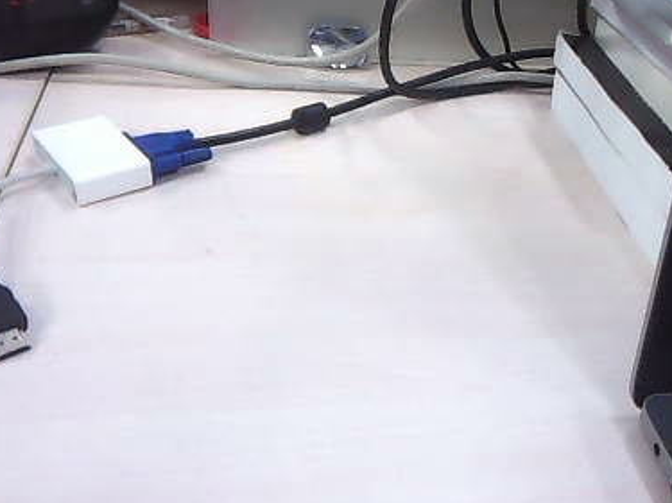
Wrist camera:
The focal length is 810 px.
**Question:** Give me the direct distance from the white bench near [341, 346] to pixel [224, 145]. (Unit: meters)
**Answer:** roughly 0.174 meters

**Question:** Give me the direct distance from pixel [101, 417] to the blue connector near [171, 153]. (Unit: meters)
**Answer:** roughly 0.169 meters

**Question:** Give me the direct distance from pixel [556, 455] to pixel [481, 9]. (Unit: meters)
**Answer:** roughly 0.355 meters

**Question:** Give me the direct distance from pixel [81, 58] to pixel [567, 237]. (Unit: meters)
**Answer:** roughly 0.318 meters

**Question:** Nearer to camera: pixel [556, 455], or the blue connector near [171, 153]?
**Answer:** pixel [556, 455]

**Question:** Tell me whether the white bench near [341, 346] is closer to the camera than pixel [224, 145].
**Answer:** yes

